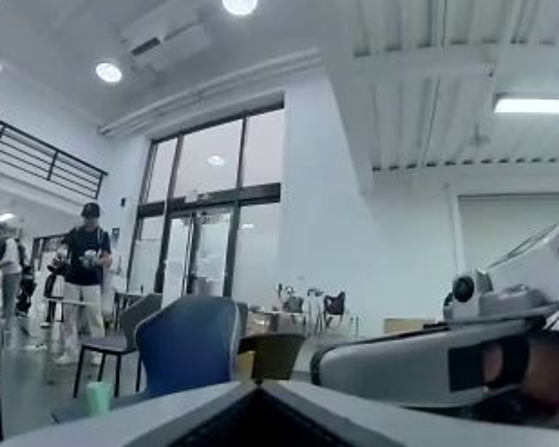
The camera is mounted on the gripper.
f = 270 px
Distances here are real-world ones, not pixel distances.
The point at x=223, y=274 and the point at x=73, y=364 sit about 8.6 ft from each other.
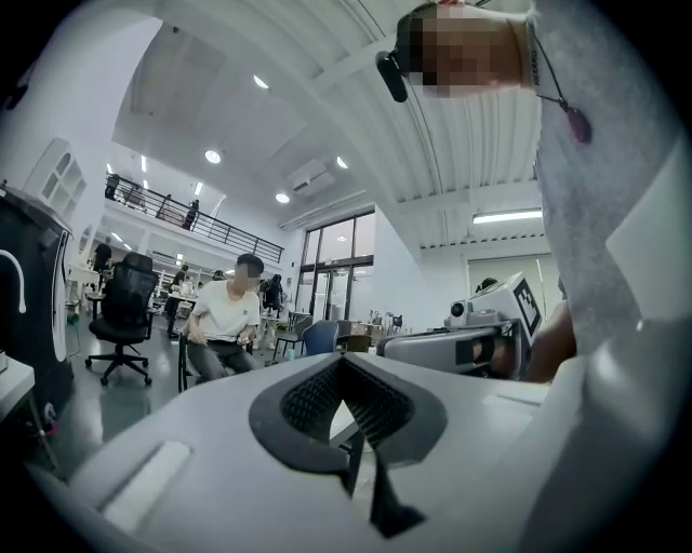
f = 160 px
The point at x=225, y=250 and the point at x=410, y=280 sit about 19.8 ft from each other.
